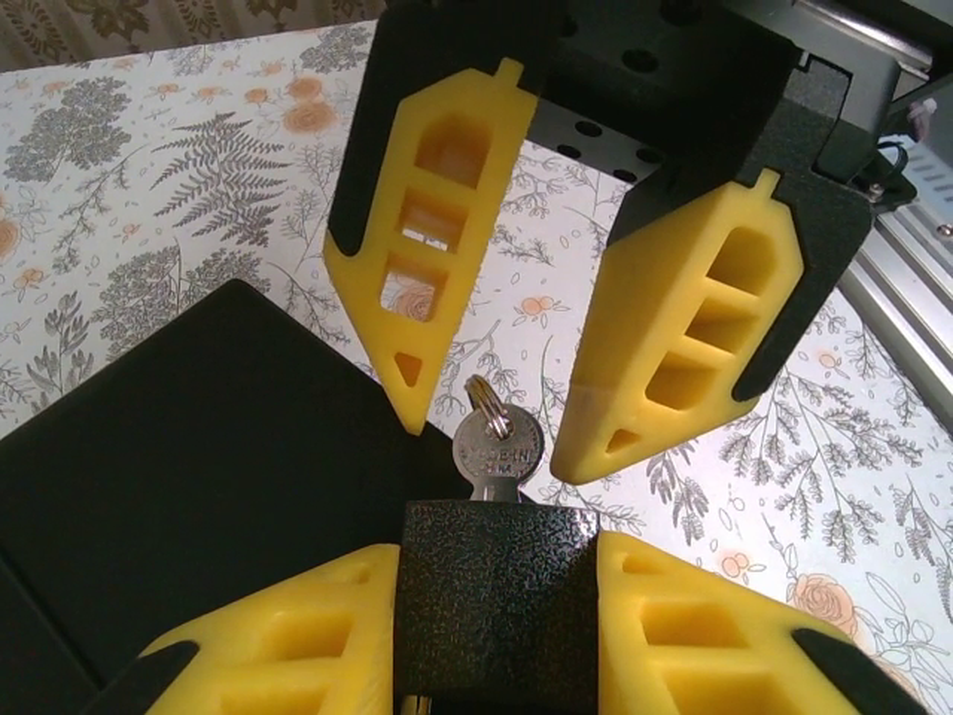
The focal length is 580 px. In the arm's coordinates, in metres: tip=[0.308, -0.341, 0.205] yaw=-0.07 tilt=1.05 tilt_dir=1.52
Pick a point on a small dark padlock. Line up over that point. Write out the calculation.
Small dark padlock: at (499, 611)
Spot straight below the gripper: (492, 570)
Offset right in the image: about 0.002 m
Offset up in the image: about -0.008 m
Image right, in the arm's axes = (cos(yaw), sin(yaw)) = (cos(-0.07), sin(-0.07)) = (0.998, -0.070)
Image up, in the arm's axes = (-sin(yaw), cos(yaw)) = (0.070, 0.998)
Move = offset right * image right + offset up * image up = 0.002 * (0.998, -0.070) + (-0.008) * (0.070, 0.998) = (0.001, -0.008) m
Goal = tip + move = (0.308, -0.341) + (0.001, -0.008) = (0.309, -0.349) m
Length of the move = sqrt(0.001^2 + (-0.008)^2) = 0.008 m
Lined up before moving (within 0.02 m)? 0.008 < 0.02, so yes
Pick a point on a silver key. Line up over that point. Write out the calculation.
Silver key: at (495, 449)
Spot straight below the gripper: (492, 570)
Offset right in the image: about 0.002 m
Offset up in the image: about 0.020 m
Image right, in the arm's axes = (cos(yaw), sin(yaw)) = (cos(-0.07), sin(-0.07)) = (0.998, -0.070)
Image up, in the arm's axes = (-sin(yaw), cos(yaw)) = (0.070, 0.998)
Move = offset right * image right + offset up * image up = 0.002 * (0.998, -0.070) + 0.020 * (0.070, 0.998) = (0.003, 0.020) m
Goal = tip + move = (0.308, -0.341) + (0.003, 0.020) = (0.311, -0.321) m
Length of the move = sqrt(0.003^2 + 0.020^2) = 0.02022 m
Lined up before moving (within 0.02 m)? 0.02022 >= 0.02, so no
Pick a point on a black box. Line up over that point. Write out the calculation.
Black box: at (195, 464)
Spot straight below the gripper: (492, 570)
Offset right in the image: about -0.058 m
Offset up in the image: about 0.022 m
Image right, in the arm's axes = (cos(yaw), sin(yaw)) = (cos(-0.07), sin(-0.07)) = (0.998, -0.070)
Image up, in the arm's axes = (-sin(yaw), cos(yaw)) = (0.070, 0.998)
Move = offset right * image right + offset up * image up = -0.058 * (0.998, -0.070) + 0.022 * (0.070, 0.998) = (-0.056, 0.026) m
Goal = tip + move = (0.308, -0.341) + (-0.056, 0.026) = (0.252, -0.315) m
Length of the move = sqrt((-0.056)^2 + 0.026^2) = 0.062 m
Lined up before moving (within 0.02 m)? 0.062 >= 0.02, so no
